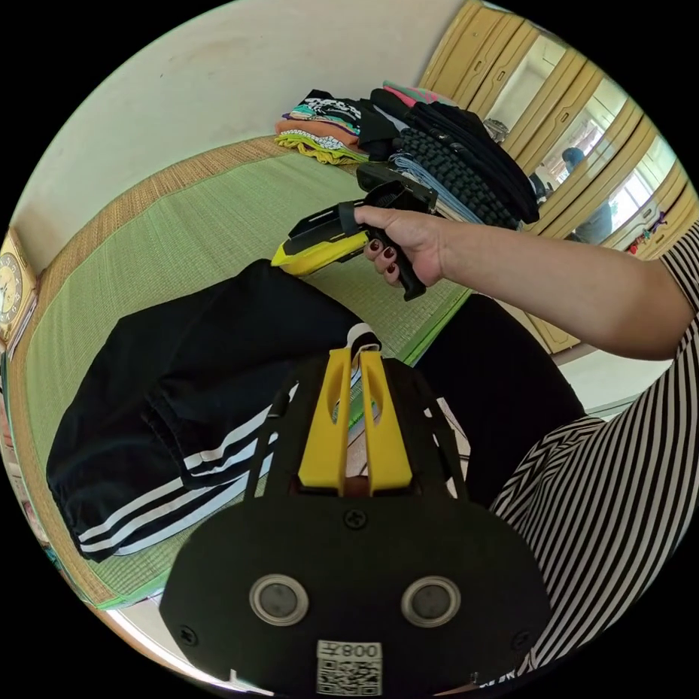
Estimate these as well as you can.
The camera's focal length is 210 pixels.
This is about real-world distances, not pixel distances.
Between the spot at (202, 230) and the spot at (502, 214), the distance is 669 millimeters.
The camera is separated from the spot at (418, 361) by 329 millimeters.
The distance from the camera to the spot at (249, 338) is 271 millimeters.
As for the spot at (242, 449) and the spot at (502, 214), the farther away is the spot at (502, 214).
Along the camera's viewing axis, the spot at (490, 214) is 380 millimeters out.
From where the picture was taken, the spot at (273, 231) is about 380 millimeters away.
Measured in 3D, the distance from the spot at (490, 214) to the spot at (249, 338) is 572 millimeters.
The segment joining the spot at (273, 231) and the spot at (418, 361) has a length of 374 millimeters.
